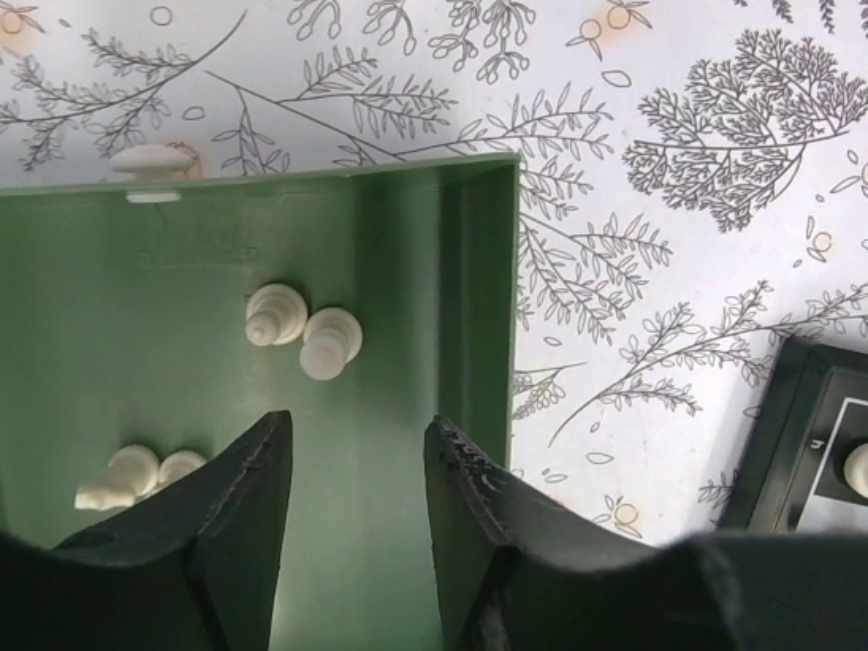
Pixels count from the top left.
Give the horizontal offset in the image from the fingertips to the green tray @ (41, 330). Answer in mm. left by 109 millimeters
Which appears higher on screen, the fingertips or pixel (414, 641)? the fingertips
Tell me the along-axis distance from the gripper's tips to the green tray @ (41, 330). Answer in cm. approx. 6 centimeters
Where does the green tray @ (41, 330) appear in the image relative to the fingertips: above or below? above
